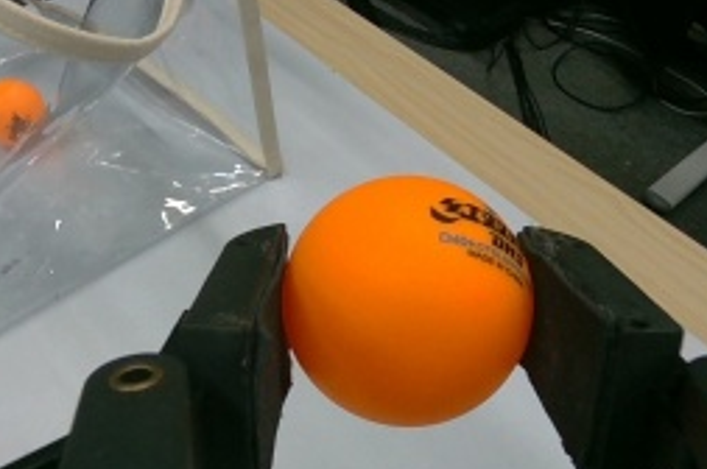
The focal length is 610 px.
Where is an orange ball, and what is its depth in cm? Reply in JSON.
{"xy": [406, 288], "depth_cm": 7.9}
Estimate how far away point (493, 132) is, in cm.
47.3
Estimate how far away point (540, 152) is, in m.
0.464
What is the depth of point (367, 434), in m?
0.285
